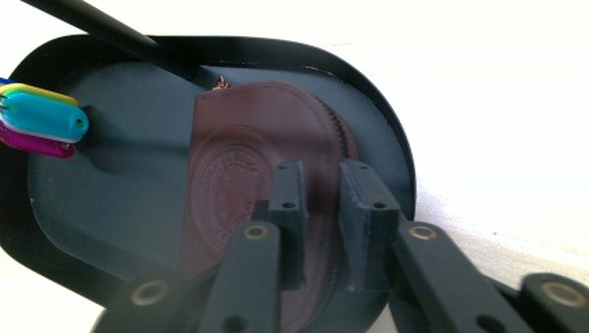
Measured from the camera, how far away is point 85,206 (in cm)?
21.7

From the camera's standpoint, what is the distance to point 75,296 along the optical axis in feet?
0.692

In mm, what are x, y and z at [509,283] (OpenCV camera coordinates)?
(91, 50, 127)

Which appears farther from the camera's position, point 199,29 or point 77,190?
point 77,190

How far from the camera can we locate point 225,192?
14.6cm

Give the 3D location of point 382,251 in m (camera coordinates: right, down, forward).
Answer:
(0.023, 0.022, 0.077)

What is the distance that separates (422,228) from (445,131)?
0.286 feet

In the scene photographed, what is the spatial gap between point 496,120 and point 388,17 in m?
0.075

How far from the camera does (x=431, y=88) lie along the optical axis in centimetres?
14.7

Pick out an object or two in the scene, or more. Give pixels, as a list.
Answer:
- pouch [264,188]

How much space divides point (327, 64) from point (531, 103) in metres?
0.093

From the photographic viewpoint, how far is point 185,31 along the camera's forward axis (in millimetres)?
205

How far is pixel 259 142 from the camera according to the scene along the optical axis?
0.136m

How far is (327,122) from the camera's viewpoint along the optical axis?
0.386 ft

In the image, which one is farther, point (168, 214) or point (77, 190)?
point (77, 190)

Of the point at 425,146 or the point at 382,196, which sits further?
the point at 425,146

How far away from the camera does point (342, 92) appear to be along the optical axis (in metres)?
0.157
